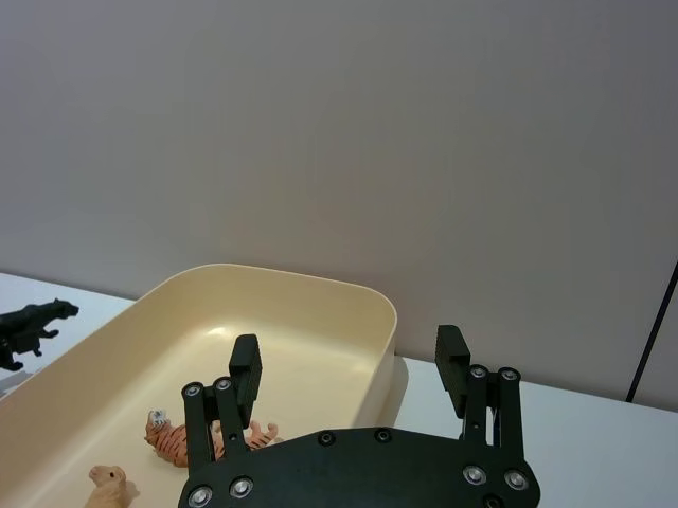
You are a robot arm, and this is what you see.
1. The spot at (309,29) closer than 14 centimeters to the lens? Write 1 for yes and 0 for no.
0
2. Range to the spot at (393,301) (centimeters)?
Somewhere near 40.0 centimeters.
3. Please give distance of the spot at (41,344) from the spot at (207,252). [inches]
Estimated: 9.2 inches.
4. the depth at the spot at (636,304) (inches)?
It's about 12.6 inches away.
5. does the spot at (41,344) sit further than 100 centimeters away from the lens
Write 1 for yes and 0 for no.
0
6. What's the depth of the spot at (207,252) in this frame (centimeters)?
Looks like 45.8 centimeters.
